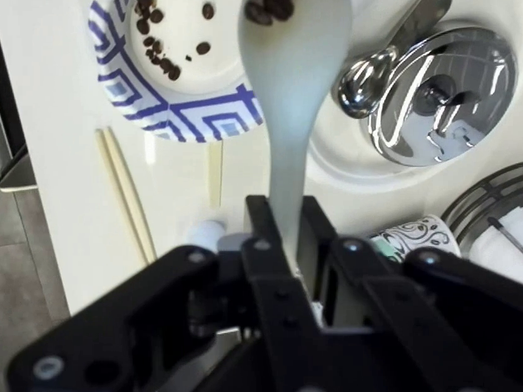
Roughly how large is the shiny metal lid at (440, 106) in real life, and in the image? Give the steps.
True span ≈ 11.9 cm
Edges: (410, 166), (481, 28)
Apparent span = √((481 - 410)² + (166 - 28)²) = 155 px
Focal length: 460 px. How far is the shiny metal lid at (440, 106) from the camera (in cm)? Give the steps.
Distance from the camera = focal length · true span / apparent span = 460 · 11.9 / 155 = 35.3 cm
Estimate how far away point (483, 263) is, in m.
0.473
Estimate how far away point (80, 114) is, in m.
0.332
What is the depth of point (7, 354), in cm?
185.3
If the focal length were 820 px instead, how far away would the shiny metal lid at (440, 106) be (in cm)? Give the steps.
Distance from the camera = focal length · true span / apparent span = 820 · 11.9 / 155 = 63.0 cm
